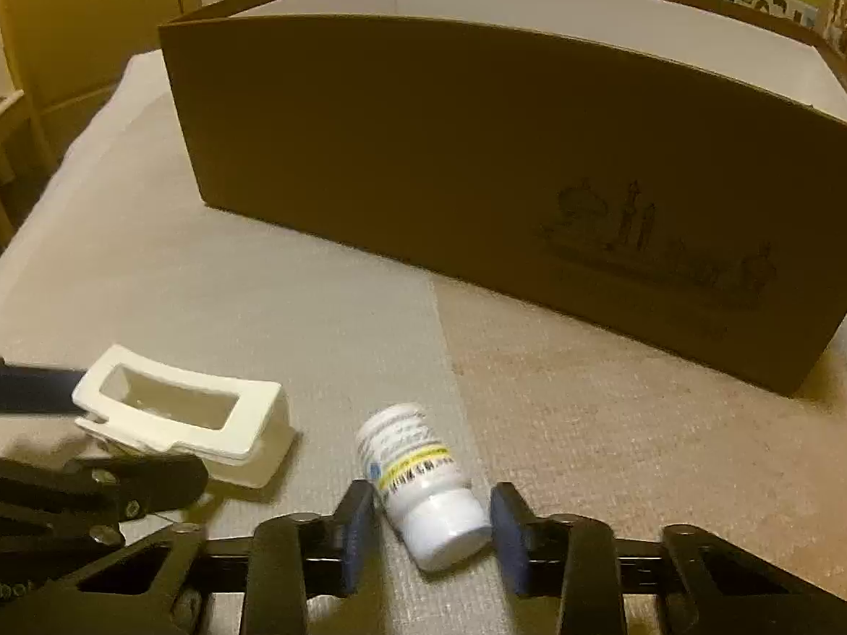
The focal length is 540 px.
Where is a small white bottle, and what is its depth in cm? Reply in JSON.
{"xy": [427, 499], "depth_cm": 13.7}
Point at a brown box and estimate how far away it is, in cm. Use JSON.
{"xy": [668, 166], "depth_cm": 16.0}
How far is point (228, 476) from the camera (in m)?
0.168
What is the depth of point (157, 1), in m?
1.256
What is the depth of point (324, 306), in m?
0.238
